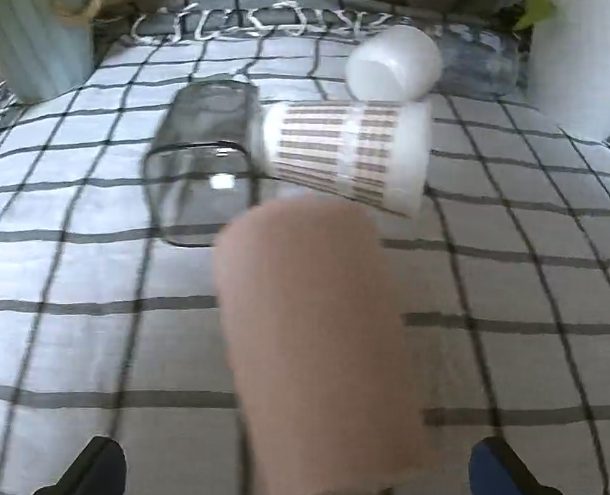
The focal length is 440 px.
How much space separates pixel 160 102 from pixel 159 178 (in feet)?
0.381

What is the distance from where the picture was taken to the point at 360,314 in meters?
0.152

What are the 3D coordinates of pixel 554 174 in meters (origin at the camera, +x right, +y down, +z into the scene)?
(0.208, -0.069, 0.325)

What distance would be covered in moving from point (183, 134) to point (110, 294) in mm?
95

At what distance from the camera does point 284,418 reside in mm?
140

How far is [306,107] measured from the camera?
0.843 feet

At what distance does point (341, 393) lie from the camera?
138 millimetres

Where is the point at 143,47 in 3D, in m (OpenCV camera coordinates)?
(-0.188, -0.244, 0.462)

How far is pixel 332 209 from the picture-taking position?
0.566 feet

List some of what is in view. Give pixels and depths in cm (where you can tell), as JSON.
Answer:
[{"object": "white cup", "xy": [393, 60], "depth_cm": 32.5}, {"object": "sunflower vase", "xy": [36, 26], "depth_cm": 32.0}, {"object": "dark glass", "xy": [203, 169]}, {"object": "white plant pot", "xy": [593, 47], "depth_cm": 30.9}, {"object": "tall pink cup", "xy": [320, 348], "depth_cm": 14.5}, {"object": "checked paper cup", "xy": [346, 153], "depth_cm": 24.2}]

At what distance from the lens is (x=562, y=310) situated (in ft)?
0.756

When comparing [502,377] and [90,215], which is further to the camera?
[90,215]

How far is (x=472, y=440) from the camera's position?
17.7 cm

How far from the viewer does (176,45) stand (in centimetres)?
46.4

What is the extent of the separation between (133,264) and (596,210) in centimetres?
34.1

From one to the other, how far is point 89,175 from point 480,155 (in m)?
0.299

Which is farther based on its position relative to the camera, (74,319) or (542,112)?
(542,112)
